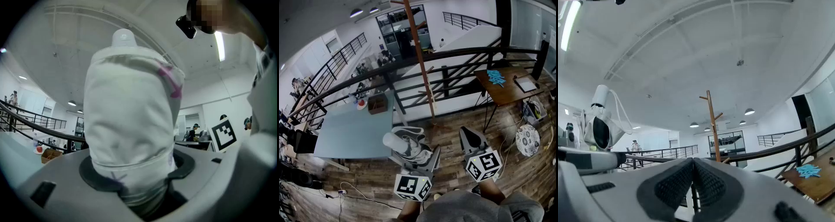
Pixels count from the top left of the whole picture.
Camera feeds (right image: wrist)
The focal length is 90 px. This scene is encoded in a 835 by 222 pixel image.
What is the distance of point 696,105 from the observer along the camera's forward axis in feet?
16.61

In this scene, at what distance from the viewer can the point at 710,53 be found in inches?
97.92

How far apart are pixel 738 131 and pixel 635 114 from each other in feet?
26.58

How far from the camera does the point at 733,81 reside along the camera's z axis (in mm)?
3626

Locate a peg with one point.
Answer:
(714, 117)

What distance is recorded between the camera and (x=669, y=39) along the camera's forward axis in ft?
6.34

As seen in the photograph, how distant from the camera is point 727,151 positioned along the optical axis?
7.23 meters

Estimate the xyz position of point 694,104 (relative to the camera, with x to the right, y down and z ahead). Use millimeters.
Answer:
(-114, -364, 4973)

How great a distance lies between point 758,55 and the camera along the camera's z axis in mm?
2456

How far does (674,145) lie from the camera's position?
5.96 meters

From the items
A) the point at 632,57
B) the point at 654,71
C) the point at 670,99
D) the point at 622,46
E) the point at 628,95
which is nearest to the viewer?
the point at 622,46

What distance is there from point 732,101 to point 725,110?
3.068 ft

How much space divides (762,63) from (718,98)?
8.657 ft

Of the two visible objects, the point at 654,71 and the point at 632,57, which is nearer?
the point at 632,57

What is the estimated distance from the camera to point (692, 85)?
3.73 metres

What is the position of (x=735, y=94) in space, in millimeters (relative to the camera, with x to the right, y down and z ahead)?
(2019, -859, 4390)

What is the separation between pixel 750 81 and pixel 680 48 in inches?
125.46
